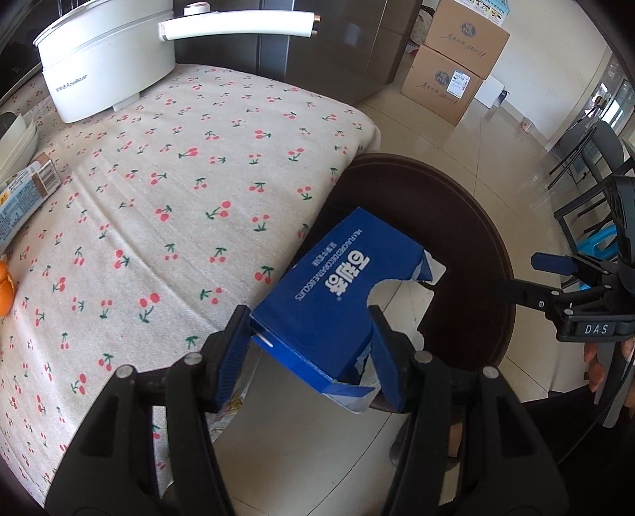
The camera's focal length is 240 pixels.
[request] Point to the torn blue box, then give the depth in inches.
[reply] [337, 293], 4.3 inches
